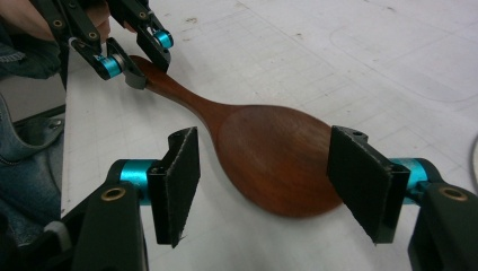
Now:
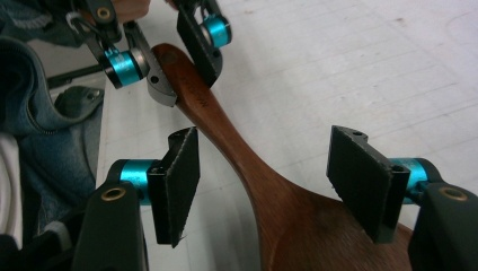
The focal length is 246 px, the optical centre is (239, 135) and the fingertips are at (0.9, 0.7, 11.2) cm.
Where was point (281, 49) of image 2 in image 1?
[211, 64]
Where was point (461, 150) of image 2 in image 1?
[334, 116]
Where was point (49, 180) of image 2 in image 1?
[15, 204]
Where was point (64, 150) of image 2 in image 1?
[30, 176]
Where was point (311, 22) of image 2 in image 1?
[235, 42]
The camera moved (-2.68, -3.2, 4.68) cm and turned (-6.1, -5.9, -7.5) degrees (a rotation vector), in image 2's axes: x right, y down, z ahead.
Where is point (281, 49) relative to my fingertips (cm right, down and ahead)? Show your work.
Same point in image 1: (211, 64)
Lens distortion: small
Without the rotation = (211, 64) rotated by (6.1, 5.9, 7.5) degrees = (247, 34)
Parallax in x = 247 - 281 = -34 px
Pixels from centre = 247 - 239 = 8 px
Depth = (focal length * move right - pixels from centre * move ahead) / parallax = (246 * (-2.68) - 8 * 4.68) / (-34) = (-659.28 - 37.44) / (-34) = -696.72 / (-34) = 20.5 cm
Right of the camera = (x - centre x) * depth / focal length = (281 - 239) * 20.5 / 246 = 3.5 cm
Down from the camera = (y - centre y) * depth / focal length = (49 - 135) * 20.5 / 246 = -7.2 cm
Offset = (right, down, depth) - fingertips = (3.5, -7.2, 20.5) - (0.9, 0.7, 11.2) = (2.6, -7.9, 9.3) cm
Between the fingers? no
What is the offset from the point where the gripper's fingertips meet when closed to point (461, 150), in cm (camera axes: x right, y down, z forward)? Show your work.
Same point in image 1: (334, 116)
Lens distortion: small
Without the rotation = (334, 116) rotated by (6.1, 5.9, 7.5) degrees = (369, 103)
Parallax in x = 369 - 461 = -92 px
Pixels from centre = 369 - 239 = 130 px
Depth = (focal length * move right - pixels from centre * move ahead) / parallax = (246 * (-2.68) - 130 * 4.68) / (-92) = (-659.28 - 608.4) / (-92) = -1267.68 / (-92) = 13.8 cm
Right of the camera: about 12.6 cm
Down from the camera: about 0.9 cm
Offset = (right, down, depth) - fingertips = (12.6, 0.9, 13.8) - (0.9, 0.7, 11.2) = (11.7, 0.2, 2.6) cm
Between the fingers? no
